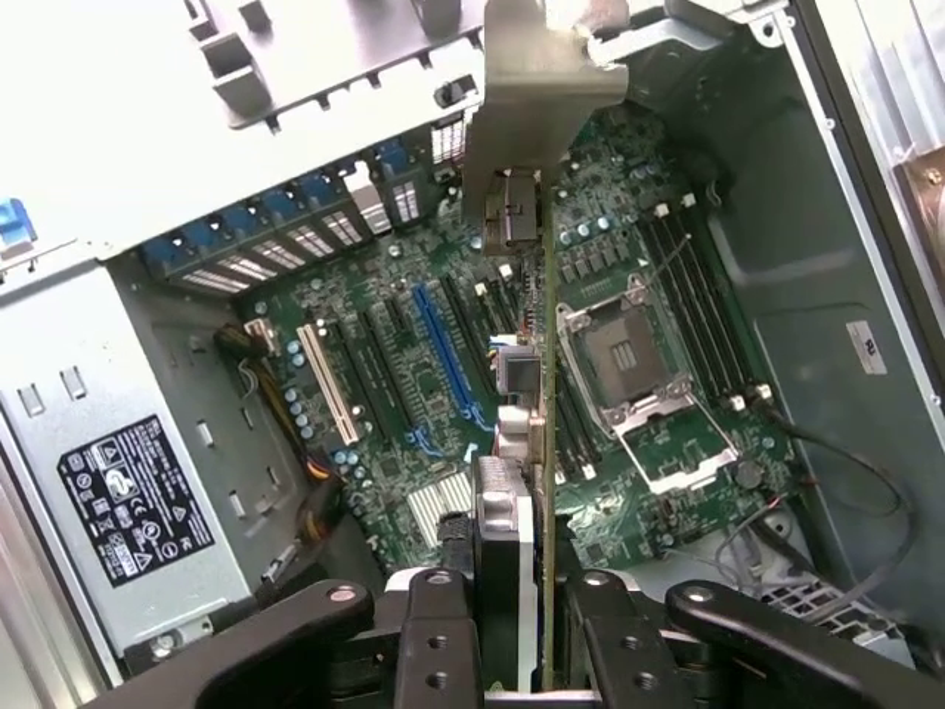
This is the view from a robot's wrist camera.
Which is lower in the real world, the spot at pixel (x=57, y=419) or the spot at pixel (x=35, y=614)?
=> spot at pixel (x=35, y=614)
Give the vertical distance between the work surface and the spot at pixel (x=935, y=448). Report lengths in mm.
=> 161
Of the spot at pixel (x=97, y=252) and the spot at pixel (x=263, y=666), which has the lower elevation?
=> spot at pixel (x=97, y=252)
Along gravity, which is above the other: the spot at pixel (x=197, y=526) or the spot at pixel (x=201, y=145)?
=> spot at pixel (x=197, y=526)
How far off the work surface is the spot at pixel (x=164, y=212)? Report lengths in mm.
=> 170
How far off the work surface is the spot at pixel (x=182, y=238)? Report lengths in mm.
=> 136
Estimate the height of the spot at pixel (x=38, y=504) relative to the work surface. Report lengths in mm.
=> 168
